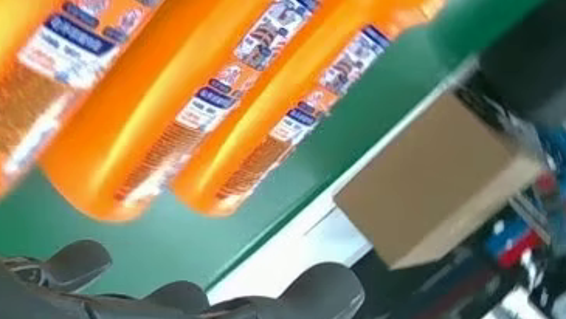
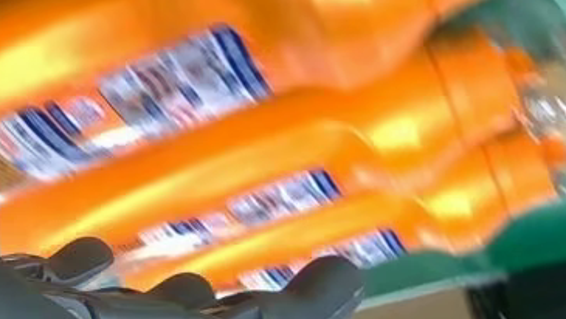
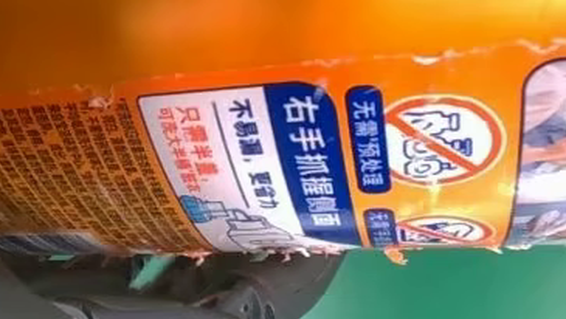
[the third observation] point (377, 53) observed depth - 87 mm
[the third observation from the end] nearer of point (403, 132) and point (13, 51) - point (13, 51)
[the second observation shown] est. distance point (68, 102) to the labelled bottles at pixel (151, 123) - 35 mm
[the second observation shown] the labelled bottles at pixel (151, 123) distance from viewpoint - 266 mm
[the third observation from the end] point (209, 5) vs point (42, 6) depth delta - 86 mm
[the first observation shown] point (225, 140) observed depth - 438 mm
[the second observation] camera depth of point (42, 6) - 222 mm
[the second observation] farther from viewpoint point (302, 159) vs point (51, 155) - point (302, 159)
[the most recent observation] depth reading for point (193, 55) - 89 mm
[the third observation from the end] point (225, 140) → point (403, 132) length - 476 mm
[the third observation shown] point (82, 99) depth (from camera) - 93 mm
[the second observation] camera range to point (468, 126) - 335 mm
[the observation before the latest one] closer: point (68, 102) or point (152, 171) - point (68, 102)
